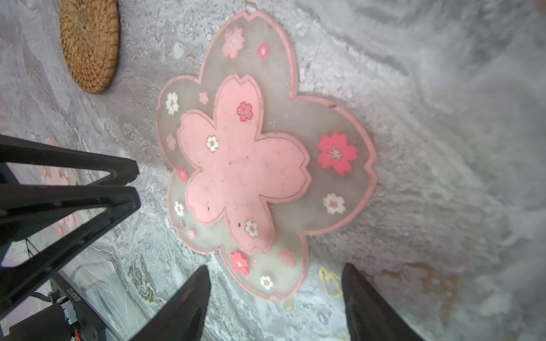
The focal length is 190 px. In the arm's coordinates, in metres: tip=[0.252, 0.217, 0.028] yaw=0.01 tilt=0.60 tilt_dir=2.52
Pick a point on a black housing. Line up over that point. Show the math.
Black housing: pixel (86, 310)
Where the gripper would land: (288, 254)
Offset right in the picture ≈ -0.345 m
Offset up in the picture ≈ -0.183 m
Picture right, in the arm's axes = (cos(yaw), sin(yaw)) = (cos(0.01), sin(0.01)) = (1.000, 0.010)
Picture up, in the arm's axes = (-sin(yaw), cos(yaw)) = (-0.010, 1.000)
Move = offset right × picture right + offset up × picture up = -0.345 × (1.000, 0.010) + (-0.183) × (-0.010, 1.000) = (-0.343, -0.186) m
New position = tip + move = (0.252, 0.217) + (-0.343, -0.186) = (-0.091, 0.031) m
Length of the move = √((-0.343)² + (-0.186)²) = 0.390 m
Lined up already (within 0.02 m)? 0.390 ≥ 0.02, so no
